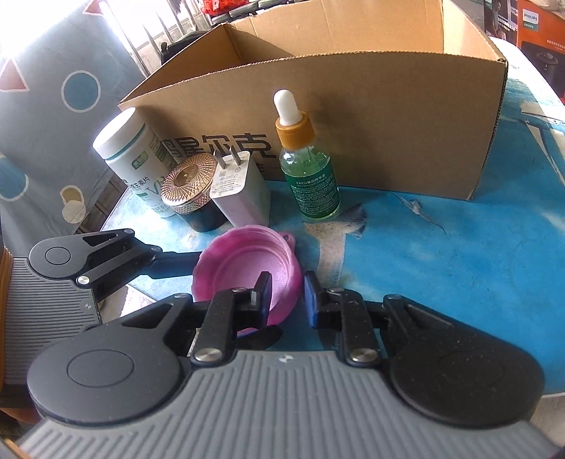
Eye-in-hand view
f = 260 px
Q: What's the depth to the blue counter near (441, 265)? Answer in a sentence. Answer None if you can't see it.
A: From the look of it, the blue counter near (441, 265) is 15.0 cm from the camera.
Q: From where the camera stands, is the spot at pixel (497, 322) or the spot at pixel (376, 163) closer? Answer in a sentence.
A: Between the spot at pixel (497, 322) and the spot at pixel (376, 163), the lens is nearest to the spot at pixel (497, 322).
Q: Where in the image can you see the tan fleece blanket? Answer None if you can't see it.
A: None
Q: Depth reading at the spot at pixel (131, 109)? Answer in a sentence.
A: The picture puts the spot at pixel (131, 109) at a depth of 19.3 cm.
